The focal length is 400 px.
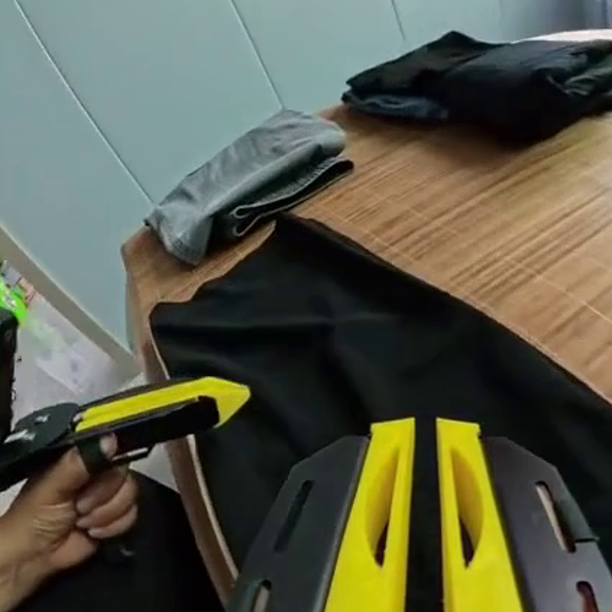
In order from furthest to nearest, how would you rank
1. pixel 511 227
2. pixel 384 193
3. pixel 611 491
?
pixel 384 193 → pixel 511 227 → pixel 611 491

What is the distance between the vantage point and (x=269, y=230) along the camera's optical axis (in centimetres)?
73.5

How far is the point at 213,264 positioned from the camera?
0.746 meters

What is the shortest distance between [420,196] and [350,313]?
0.269m

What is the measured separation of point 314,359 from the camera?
44.2 centimetres

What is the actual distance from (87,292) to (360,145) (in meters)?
1.435

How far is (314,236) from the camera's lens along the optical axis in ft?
2.031

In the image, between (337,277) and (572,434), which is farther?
(337,277)

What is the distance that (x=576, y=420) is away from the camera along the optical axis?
0.250m

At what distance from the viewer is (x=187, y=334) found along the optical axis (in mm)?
586

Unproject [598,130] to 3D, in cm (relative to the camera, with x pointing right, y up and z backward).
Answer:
(47.5, 35.8, -58.6)

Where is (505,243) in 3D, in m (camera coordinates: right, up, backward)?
(0.235, 0.088, -0.460)

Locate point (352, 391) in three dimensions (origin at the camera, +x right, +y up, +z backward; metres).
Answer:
(0.043, -0.080, -0.380)

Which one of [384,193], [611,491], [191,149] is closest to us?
[611,491]

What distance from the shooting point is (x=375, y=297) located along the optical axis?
0.464 metres

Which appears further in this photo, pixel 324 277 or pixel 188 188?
pixel 188 188

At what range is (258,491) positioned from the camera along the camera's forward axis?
0.334m

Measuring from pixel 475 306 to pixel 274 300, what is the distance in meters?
0.267

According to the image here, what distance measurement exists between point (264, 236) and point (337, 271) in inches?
9.46

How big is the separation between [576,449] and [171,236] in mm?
787

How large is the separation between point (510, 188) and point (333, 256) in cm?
27.3

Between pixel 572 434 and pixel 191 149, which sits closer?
pixel 572 434

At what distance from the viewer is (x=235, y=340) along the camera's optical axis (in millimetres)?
534
